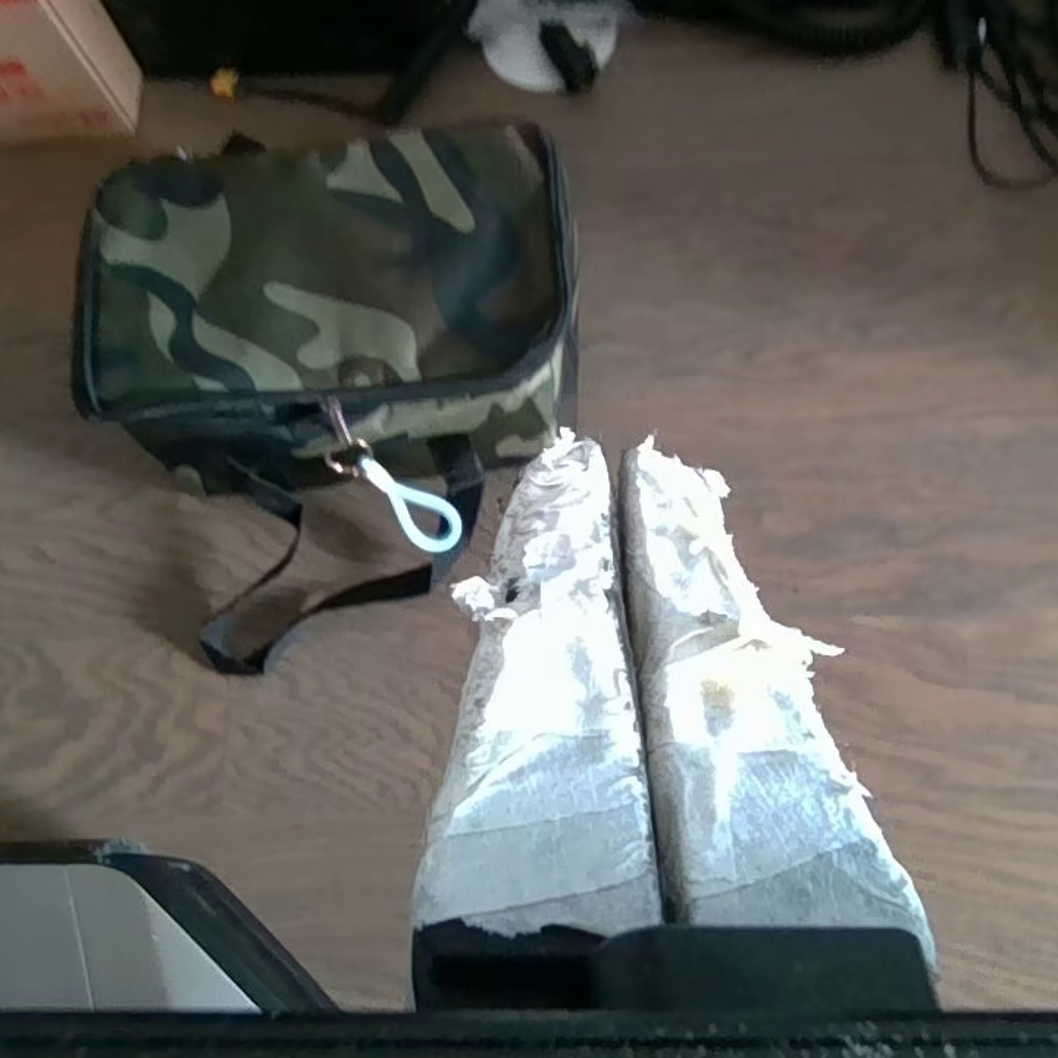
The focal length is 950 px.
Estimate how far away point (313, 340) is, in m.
0.581
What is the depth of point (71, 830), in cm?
67.3
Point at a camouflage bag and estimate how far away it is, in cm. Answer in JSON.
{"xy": [319, 281], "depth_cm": 59.1}
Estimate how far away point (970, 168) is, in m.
0.764
